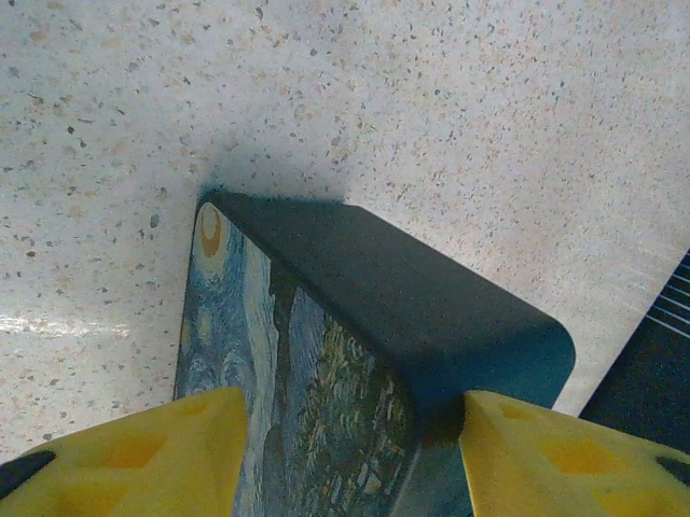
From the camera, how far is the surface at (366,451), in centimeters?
About 9 centimeters
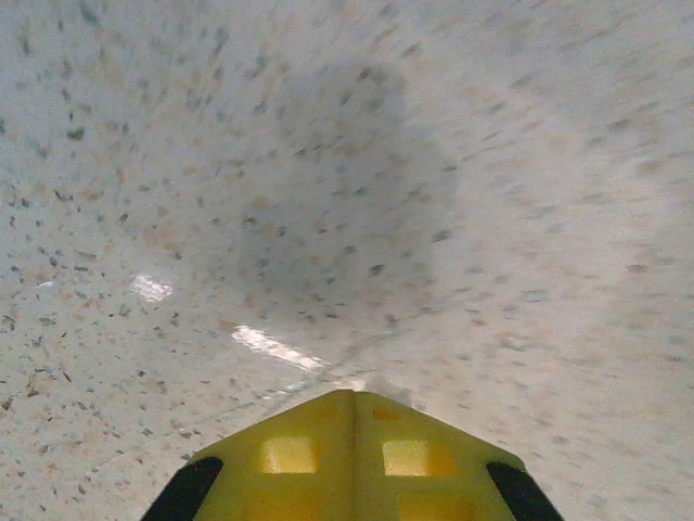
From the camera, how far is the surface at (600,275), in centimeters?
About 11 centimeters
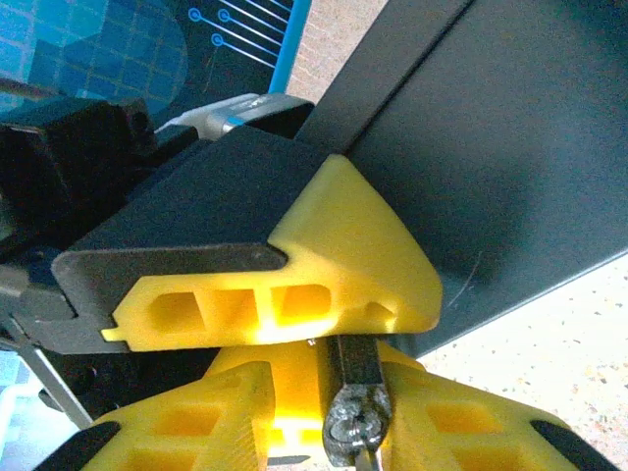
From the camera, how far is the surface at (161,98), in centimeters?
About 56 centimeters
